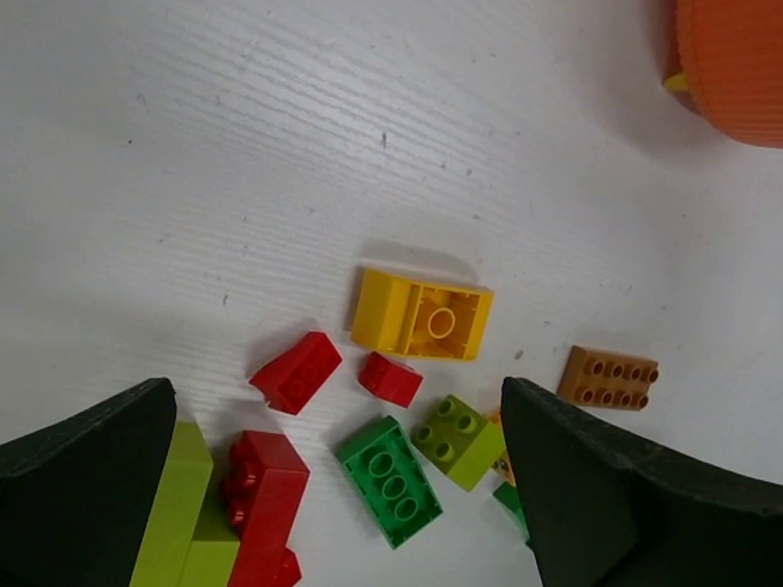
(1) Horizontally speaking, does the brown lego at 600,378 need to move left or right to be in the middle of the image?
a: right
b: left
Solution: b
(2) Hey, if I nudge the gripper 4 cm forward, are the fingertips going to end up past the brown lego at 600,378?
a: No
b: Yes
Solution: a
(3) The brown lego at 600,378 stays put; if you carried the green brick at 377,459 there, would you move it right or left across the image?
a: right
b: left
Solution: a
(4) If the gripper moves 1 cm straight forward, do its fingertips overshoot the position level with the green brick at 377,459?
a: Yes
b: No
Solution: b
